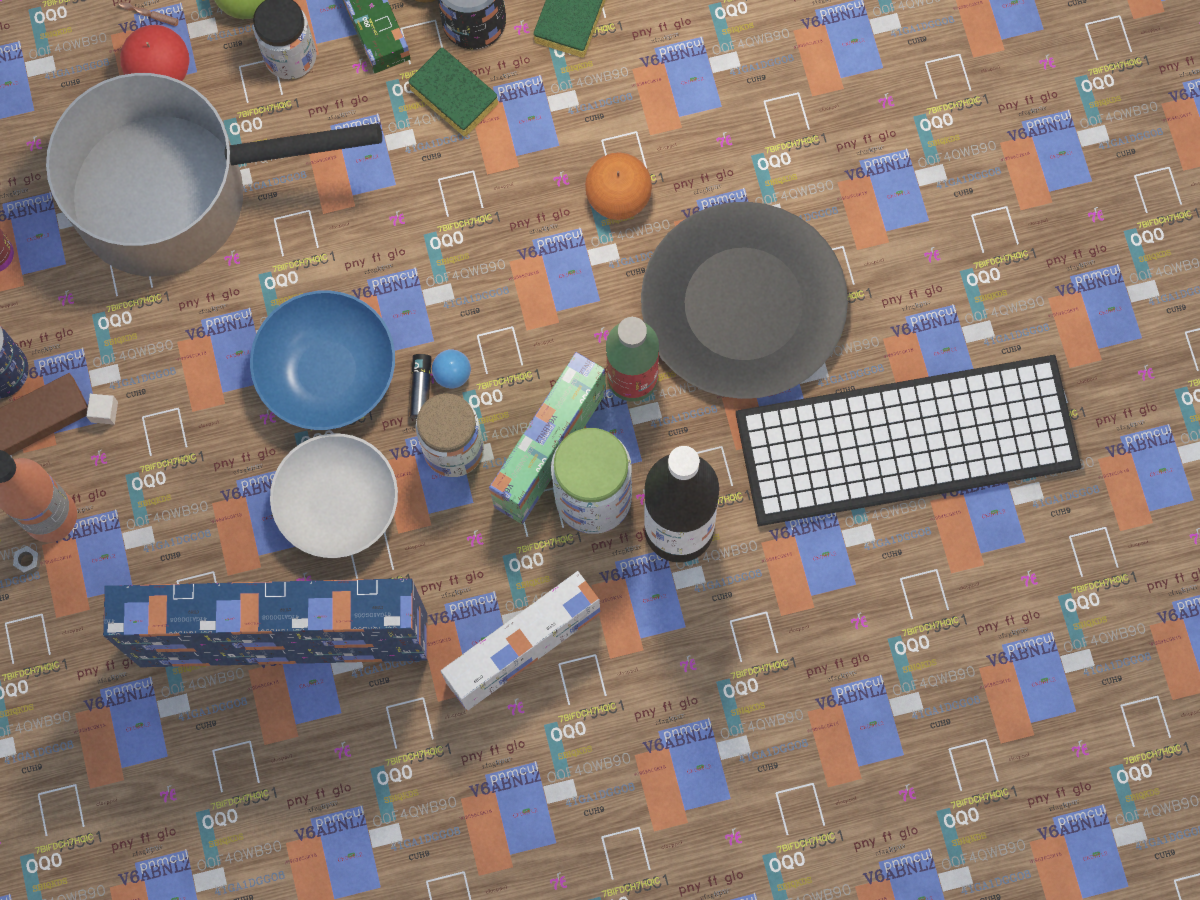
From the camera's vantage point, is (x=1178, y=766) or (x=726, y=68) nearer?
(x=1178, y=766)

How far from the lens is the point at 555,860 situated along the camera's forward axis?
2636mm

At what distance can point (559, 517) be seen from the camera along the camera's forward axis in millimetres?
2728

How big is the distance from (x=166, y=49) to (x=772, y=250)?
28.11 inches

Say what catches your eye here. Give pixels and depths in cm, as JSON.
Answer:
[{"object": "battery", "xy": [419, 383], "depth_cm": 274.6}, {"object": "box", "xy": [522, 641], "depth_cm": 260.9}]

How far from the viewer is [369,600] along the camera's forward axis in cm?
251.1

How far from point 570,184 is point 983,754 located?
78.1cm

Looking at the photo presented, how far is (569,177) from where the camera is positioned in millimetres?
2825

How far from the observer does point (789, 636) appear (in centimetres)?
269.1

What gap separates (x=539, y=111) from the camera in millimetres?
2846

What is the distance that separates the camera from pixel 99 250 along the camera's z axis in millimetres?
2755

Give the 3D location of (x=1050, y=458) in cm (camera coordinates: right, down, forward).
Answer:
(48.9, 0.9, 271.8)

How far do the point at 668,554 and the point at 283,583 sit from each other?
0.43m

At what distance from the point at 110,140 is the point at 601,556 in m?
0.74

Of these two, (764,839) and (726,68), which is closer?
(764,839)

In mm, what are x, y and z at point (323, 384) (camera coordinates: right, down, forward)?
(-306, -72, 2765)

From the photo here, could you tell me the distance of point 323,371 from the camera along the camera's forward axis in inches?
109.01

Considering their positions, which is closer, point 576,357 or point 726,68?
point 576,357
